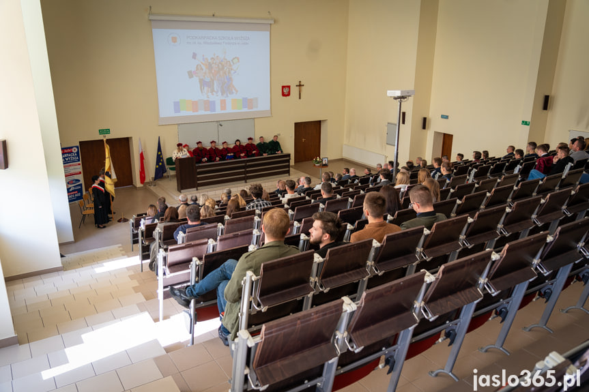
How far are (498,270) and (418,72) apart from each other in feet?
38.8

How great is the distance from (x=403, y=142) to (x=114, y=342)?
39.5 feet

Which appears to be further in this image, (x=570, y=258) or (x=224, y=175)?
(x=224, y=175)

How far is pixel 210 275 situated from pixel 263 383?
1596mm

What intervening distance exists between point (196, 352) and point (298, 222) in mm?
2180

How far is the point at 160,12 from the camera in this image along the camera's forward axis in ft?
42.9

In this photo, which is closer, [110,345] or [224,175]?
[110,345]

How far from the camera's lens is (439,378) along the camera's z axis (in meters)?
3.09

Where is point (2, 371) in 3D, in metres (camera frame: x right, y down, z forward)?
(-2.87, 1.72, 4.25)

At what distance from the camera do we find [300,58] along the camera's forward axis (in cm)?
1569

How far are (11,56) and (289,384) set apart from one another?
674 centimetres

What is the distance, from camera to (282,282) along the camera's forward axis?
2.99m

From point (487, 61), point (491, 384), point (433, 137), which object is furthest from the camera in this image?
point (433, 137)

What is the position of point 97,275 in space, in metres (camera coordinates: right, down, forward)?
(-3.34, 1.35, 7.36)

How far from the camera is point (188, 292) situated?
377cm

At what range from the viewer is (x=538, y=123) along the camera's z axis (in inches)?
440

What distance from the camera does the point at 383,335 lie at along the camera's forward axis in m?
2.45

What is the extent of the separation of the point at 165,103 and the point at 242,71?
2.83 meters

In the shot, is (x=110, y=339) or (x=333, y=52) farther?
(x=333, y=52)

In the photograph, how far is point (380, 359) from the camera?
278cm

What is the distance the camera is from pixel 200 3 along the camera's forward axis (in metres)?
13.6

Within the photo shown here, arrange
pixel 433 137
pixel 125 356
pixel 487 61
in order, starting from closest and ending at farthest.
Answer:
1. pixel 125 356
2. pixel 487 61
3. pixel 433 137

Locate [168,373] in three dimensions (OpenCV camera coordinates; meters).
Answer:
(-1.00, 1.41, 3.44)
